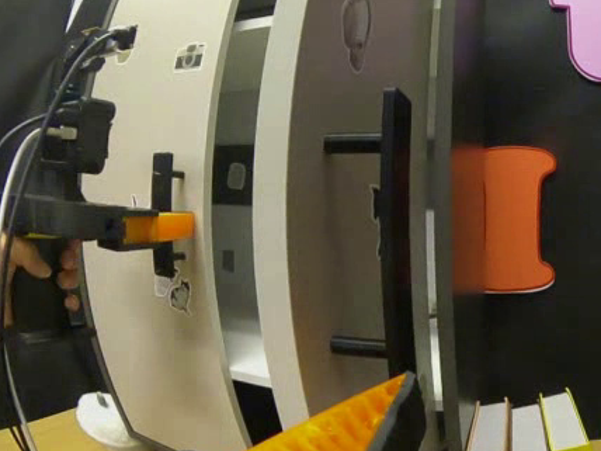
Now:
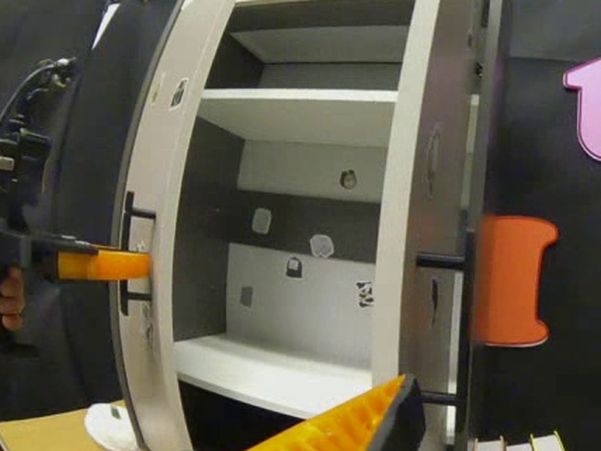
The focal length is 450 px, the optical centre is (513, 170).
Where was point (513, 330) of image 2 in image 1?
[514, 275]
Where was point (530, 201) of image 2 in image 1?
[521, 129]
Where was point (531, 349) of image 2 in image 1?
[535, 294]
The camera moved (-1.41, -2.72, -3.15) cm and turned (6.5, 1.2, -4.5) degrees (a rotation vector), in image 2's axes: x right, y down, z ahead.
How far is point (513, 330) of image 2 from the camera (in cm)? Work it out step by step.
Same point in image 1: (514, 275)
Lens distortion: too large to triangulate
Estimated depth ≈ 38.5 cm
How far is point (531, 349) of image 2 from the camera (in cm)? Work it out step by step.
Same point in image 1: (535, 294)
Lens distortion: too large to triangulate
Estimated depth ≈ 39.1 cm
